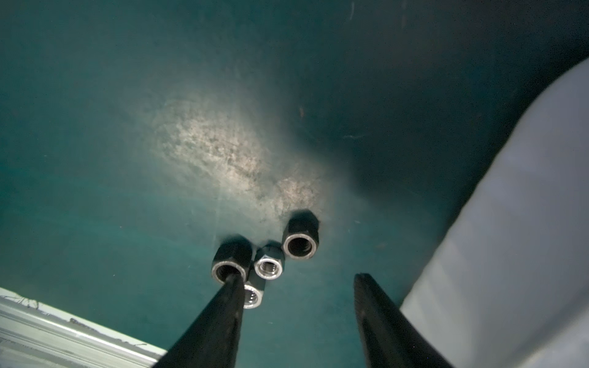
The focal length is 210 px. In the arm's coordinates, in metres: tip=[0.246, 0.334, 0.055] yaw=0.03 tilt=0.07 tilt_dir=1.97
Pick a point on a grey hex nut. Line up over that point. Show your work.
Grey hex nut: pixel (301, 231)
Spot straight below the gripper: (295, 244)
Error right in the image: about 0.003 m
Error up in the image: about 0.009 m
Image right, in the arm's axes = (cos(yaw), sin(yaw)) = (cos(0.03), sin(0.03)) = (1.000, 0.030)
Image up, in the arm's axes = (-sin(yaw), cos(yaw)) = (-0.030, 1.000)
Move = error right * image right + error up * image up = 0.003 * (1.000, 0.030) + 0.009 * (-0.030, 1.000) = (0.003, 0.009) m
New position = tip + move = (0.246, 0.334) + (0.003, 0.009) = (0.249, 0.343) m
Distance to move = sqrt(0.003^2 + 0.009^2) = 0.009 m
Lined up already (within 0.02 m)? 0.009 < 0.02, so yes
